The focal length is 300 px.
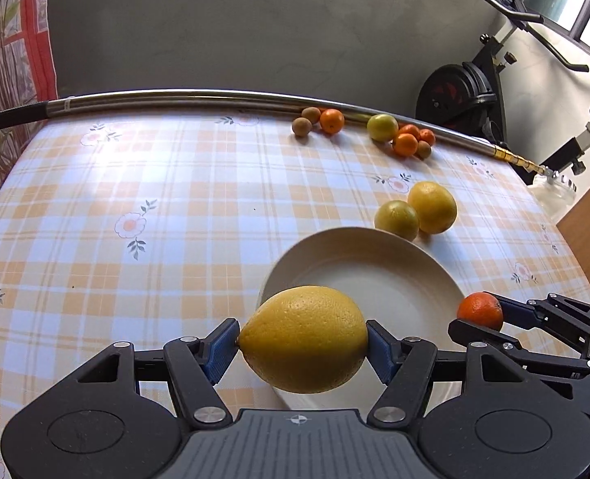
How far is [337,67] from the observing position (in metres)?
1.303

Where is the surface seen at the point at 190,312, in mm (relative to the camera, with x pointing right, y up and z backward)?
(-80, -56, -220)

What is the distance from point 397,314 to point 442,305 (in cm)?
5.2

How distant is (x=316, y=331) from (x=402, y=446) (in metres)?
0.071

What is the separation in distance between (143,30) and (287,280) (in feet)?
4.476

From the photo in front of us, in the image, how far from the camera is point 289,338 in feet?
0.383

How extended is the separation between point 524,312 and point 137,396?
24.6 centimetres

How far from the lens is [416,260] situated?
0.918 feet

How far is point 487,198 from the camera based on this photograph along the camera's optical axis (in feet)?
1.403

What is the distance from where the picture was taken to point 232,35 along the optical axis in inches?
43.33

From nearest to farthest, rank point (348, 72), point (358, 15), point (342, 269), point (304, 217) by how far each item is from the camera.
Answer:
1. point (342, 269)
2. point (304, 217)
3. point (358, 15)
4. point (348, 72)

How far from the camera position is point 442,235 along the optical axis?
33.9 cm

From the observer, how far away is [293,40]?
1.166 meters

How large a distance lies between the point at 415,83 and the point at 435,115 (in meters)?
0.302

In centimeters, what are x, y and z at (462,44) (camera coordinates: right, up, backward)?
(86.9, 104.4, -118.5)

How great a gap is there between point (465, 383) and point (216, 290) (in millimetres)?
203

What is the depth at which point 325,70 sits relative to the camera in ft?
4.287

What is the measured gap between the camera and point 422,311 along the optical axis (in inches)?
10.27

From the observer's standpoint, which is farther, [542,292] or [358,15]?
[358,15]

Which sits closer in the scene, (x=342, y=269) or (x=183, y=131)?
(x=342, y=269)

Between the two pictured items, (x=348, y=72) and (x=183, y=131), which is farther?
(x=348, y=72)

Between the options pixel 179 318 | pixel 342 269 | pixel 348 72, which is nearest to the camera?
pixel 179 318

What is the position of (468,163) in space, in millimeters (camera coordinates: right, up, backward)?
(320, 145, -488)
